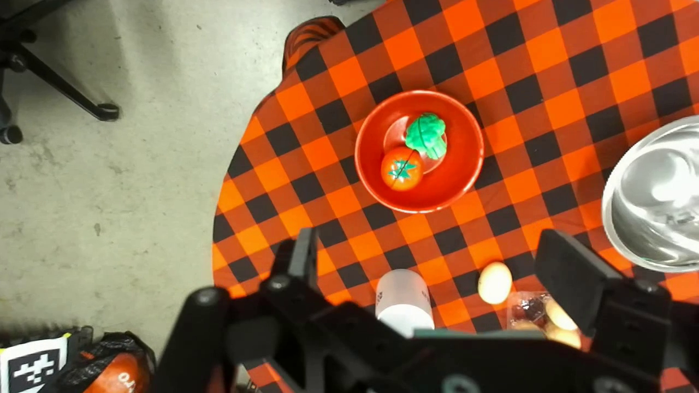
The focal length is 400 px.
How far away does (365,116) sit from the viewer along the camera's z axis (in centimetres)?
57.7

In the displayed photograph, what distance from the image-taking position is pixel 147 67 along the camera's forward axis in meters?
1.415

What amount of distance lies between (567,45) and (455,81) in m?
0.143

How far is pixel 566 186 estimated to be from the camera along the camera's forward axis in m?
0.572

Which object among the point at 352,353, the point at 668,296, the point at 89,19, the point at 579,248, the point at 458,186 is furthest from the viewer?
the point at 89,19

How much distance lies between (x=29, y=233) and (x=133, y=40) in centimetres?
97.6

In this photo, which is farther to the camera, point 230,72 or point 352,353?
point 230,72

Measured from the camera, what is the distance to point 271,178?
0.625 meters

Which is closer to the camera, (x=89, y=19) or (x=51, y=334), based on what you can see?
(x=89, y=19)

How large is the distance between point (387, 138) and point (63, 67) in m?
1.440

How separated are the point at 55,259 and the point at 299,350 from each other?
6.763ft

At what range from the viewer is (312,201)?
63.1 cm

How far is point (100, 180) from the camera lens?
1584mm

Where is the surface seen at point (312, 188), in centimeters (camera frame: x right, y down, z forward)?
(-6.0, -1.5, 62.3)

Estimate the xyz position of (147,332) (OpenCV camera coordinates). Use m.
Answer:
(-0.929, 0.614, 1.827)

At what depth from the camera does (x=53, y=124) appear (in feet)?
4.996

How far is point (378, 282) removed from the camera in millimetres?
658

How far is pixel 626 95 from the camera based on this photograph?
0.522m

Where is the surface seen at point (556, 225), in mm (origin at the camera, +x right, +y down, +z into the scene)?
(303, 40, 591)

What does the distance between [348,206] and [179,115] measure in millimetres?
1084

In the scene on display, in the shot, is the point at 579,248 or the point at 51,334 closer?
the point at 579,248

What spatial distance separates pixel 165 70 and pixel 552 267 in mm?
1532

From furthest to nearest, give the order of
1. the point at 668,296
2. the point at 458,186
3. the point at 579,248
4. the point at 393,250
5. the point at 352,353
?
the point at 393,250 → the point at 458,186 → the point at 579,248 → the point at 668,296 → the point at 352,353
